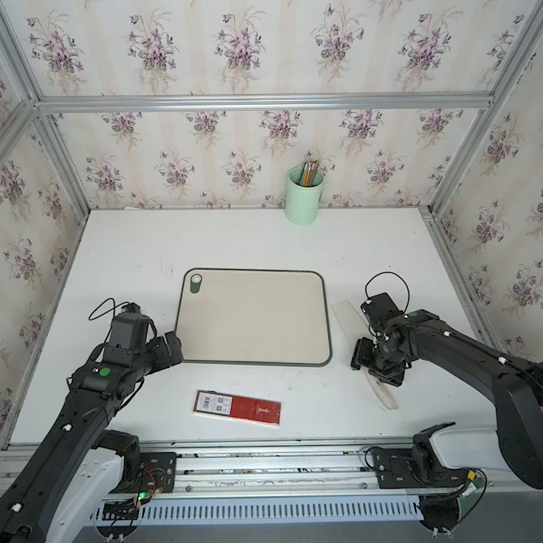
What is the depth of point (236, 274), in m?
1.050
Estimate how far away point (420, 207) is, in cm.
127.0
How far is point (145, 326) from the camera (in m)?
0.663
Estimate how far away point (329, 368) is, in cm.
88.6
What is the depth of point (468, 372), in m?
0.524
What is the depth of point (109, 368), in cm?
58.3
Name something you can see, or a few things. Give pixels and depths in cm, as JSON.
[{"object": "wooden chopsticks in cup", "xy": [309, 168], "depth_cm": 110.6}, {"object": "mint green utensil cup", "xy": [302, 202], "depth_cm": 114.0}, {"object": "red rectangular box", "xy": [254, 409], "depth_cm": 81.2}]
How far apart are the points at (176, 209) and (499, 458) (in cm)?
104.7
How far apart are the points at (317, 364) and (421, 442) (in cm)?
27.1
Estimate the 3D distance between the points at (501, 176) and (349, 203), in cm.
43.6
